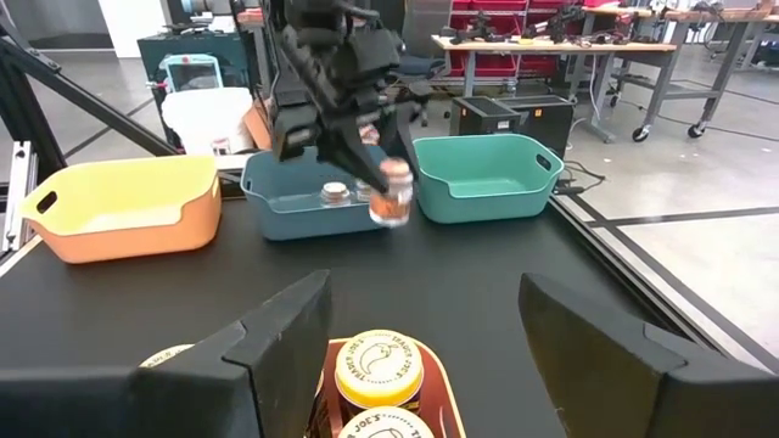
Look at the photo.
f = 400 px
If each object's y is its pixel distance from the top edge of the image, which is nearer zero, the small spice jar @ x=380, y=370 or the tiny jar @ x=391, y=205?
The tiny jar.
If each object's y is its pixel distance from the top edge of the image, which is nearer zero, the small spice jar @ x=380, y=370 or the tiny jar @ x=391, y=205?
The tiny jar.
